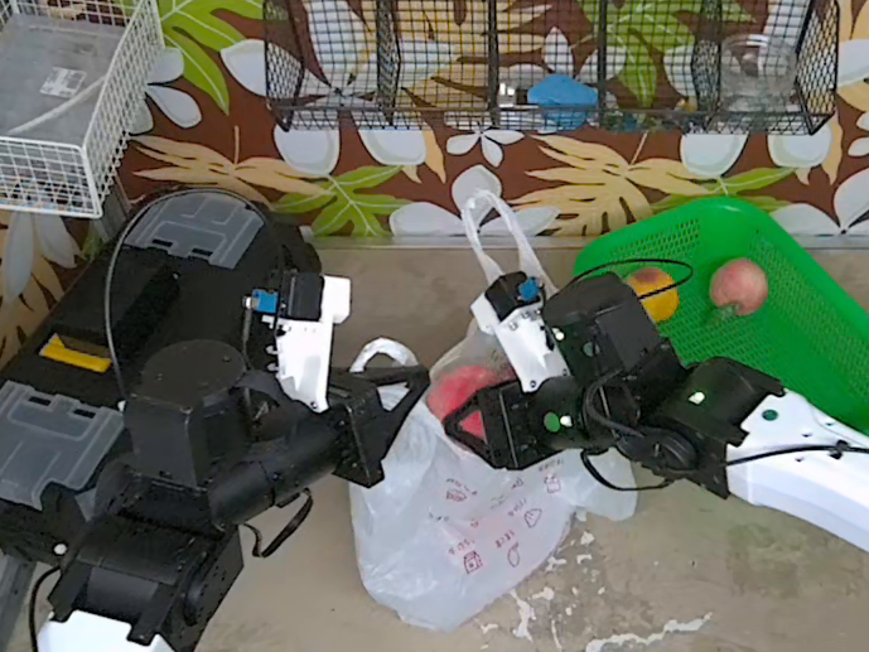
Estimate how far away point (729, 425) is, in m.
0.577
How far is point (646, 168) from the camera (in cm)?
117.8
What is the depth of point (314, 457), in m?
0.608
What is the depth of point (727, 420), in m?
0.582
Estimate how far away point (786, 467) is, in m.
0.548
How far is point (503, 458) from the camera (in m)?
0.702
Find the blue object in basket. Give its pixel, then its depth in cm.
(563, 101), 96.2 cm
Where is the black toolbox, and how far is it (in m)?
(194, 262), 0.969 m
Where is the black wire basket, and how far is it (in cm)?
(440, 28), 98.7 cm
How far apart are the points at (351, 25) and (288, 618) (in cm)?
61.8
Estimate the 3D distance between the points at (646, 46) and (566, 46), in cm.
8.8
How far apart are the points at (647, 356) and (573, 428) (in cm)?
9.1
